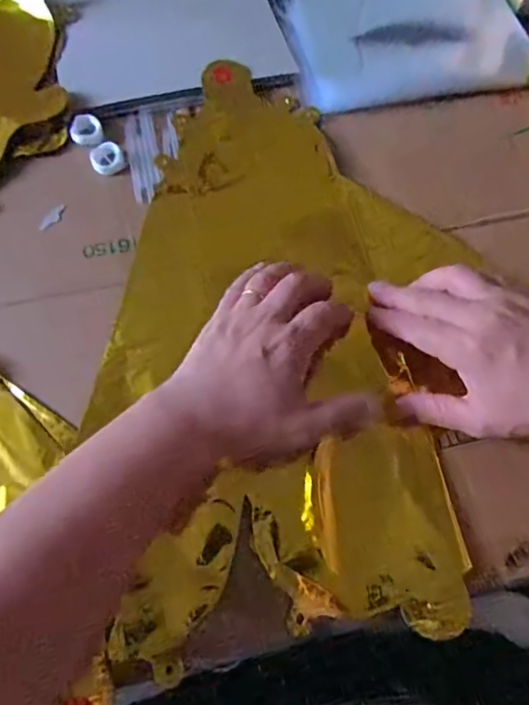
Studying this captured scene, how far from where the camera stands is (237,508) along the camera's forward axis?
320 millimetres

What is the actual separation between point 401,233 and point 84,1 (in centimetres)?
38.5

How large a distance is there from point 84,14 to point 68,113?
12.9 cm

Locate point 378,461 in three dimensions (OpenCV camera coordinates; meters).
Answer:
(0.074, 0.071, 0.339)

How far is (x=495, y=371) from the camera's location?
1.003ft

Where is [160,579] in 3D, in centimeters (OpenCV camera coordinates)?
(-5.8, 12.5, 28.7)

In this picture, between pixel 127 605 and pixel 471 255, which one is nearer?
pixel 127 605

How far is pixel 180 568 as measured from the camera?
11.69 inches

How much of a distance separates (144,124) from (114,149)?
0.122ft

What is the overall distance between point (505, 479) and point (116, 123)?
1.349ft

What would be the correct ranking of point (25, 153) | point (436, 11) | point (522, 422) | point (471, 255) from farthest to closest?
point (436, 11), point (25, 153), point (471, 255), point (522, 422)

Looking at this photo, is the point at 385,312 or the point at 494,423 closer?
the point at 494,423

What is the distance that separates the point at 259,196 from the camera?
1.399 feet

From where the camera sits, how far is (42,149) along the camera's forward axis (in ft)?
1.43

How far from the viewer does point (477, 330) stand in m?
0.31

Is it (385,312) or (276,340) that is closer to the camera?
(276,340)

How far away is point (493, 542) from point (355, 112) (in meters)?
0.37

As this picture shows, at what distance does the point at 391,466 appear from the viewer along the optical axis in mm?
337

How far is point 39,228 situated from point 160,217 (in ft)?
0.31

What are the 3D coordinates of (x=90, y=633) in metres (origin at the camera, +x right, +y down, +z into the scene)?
(-0.084, 0.136, 0.252)

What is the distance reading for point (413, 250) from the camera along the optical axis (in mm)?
397

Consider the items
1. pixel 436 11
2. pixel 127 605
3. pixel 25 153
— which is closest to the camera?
pixel 127 605

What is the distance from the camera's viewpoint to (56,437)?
0.33 metres
